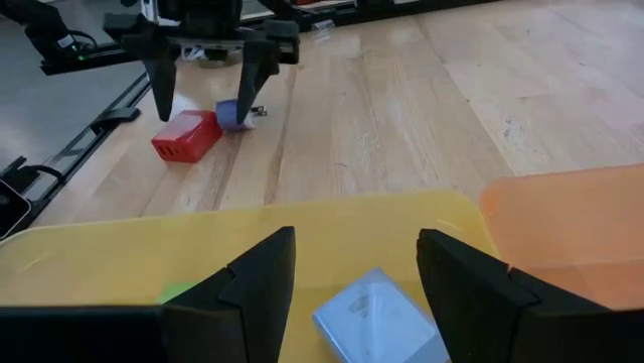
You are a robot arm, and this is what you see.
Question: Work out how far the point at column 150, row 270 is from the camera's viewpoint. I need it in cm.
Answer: 19.7 centimeters

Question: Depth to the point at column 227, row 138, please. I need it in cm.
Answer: 34.5 centimeters

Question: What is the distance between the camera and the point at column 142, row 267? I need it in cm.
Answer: 19.5 centimeters

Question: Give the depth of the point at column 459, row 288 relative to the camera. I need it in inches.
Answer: 3.1 inches

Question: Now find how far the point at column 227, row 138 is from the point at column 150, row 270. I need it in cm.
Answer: 17.9 centimeters

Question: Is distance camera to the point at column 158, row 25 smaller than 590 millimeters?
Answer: Yes

